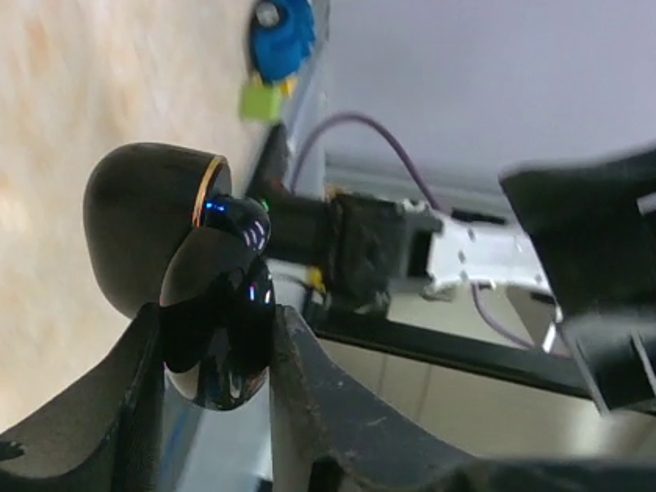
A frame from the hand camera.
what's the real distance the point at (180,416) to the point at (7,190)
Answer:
Roughly 12.1 inches
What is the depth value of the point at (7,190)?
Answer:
Roughly 9.1 inches
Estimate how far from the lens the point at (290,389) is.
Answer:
Roughly 4.1 inches
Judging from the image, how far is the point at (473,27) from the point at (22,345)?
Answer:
Roughly 24.9 inches
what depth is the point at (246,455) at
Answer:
Roughly 31.8 inches
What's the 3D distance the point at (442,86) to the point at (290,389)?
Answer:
Roughly 30.3 inches
